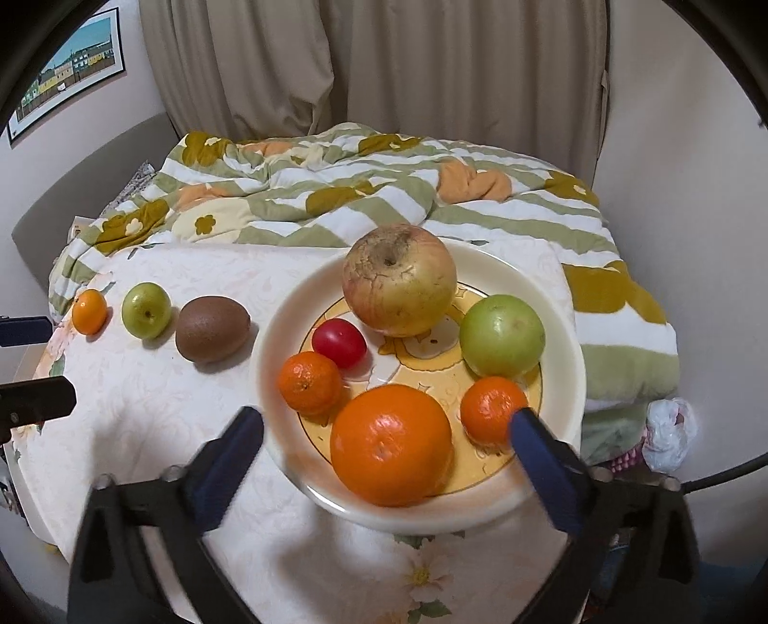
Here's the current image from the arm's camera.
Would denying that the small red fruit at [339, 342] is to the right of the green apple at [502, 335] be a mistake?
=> no
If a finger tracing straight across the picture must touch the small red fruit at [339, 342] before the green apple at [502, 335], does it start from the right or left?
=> left
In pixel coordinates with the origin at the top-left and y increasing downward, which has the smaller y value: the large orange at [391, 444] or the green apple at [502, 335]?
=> the green apple
